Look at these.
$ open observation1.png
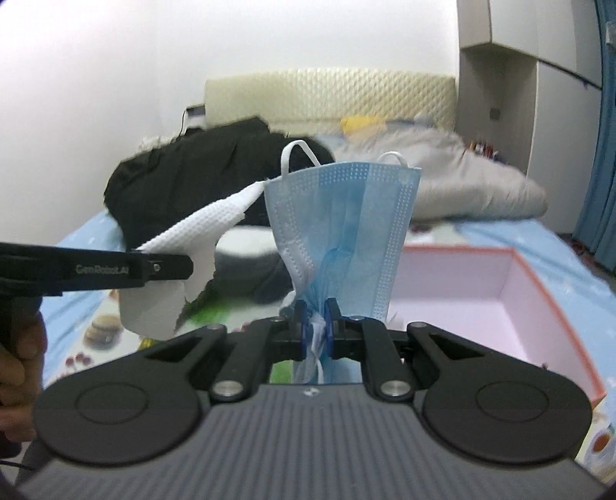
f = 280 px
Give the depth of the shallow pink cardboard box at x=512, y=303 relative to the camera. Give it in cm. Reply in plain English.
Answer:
The estimated depth of the shallow pink cardboard box at x=512, y=303 from the camera is 42.1 centimetres.
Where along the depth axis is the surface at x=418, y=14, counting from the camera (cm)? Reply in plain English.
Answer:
The range from the camera to the surface at x=418, y=14 is 146.7 centimetres.
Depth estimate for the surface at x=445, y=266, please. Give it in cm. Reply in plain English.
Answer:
Seen from the camera, the surface at x=445, y=266 lies at a depth of 46.9 centimetres.
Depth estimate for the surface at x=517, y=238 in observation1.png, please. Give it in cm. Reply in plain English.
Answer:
Relative to the camera, the surface at x=517, y=238 in observation1.png sits at a depth of 68.4 centimetres.
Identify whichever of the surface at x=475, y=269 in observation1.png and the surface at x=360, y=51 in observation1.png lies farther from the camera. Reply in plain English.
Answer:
Of the surface at x=475, y=269 in observation1.png and the surface at x=360, y=51 in observation1.png, the more distant from the viewpoint is the surface at x=360, y=51 in observation1.png.
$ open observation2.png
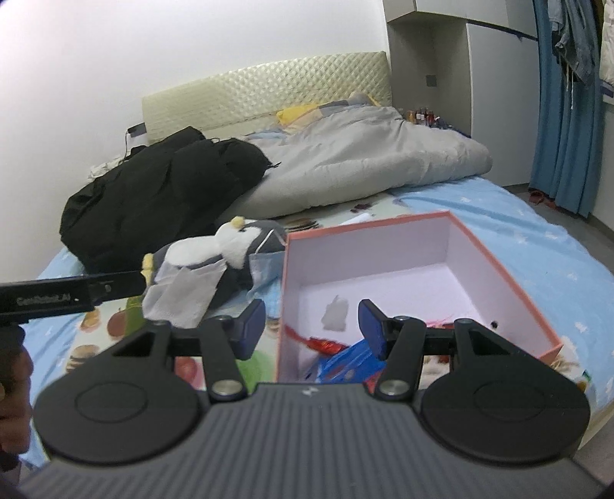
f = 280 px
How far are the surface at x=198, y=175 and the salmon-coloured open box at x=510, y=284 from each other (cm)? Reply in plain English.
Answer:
The 3D distance between the surface at x=198, y=175 and the salmon-coloured open box at x=510, y=284 comes to 66.8 centimetres.
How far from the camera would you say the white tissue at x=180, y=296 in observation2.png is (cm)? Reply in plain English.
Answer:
The white tissue at x=180, y=296 in observation2.png appears at a camera distance of 46.5 centimetres.
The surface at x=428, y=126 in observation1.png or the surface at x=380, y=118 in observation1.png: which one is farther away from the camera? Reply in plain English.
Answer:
Between the surface at x=428, y=126 in observation1.png and the surface at x=380, y=118 in observation1.png, the more distant from the lens is the surface at x=380, y=118 in observation1.png.
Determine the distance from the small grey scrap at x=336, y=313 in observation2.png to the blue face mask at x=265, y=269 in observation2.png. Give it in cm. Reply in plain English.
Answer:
The small grey scrap at x=336, y=313 in observation2.png and the blue face mask at x=265, y=269 in observation2.png are 15.8 centimetres apart.
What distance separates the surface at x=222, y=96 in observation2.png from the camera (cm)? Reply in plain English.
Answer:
Along the camera's viewing axis, the surface at x=222, y=96 in observation2.png is 173.8 centimetres out.
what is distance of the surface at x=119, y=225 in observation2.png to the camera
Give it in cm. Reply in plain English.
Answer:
Seen from the camera, the surface at x=119, y=225 in observation2.png lies at a depth of 61.6 centimetres.
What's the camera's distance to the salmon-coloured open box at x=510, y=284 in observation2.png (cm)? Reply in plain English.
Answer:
The salmon-coloured open box at x=510, y=284 in observation2.png appears at a camera distance of 30.2 centimetres.
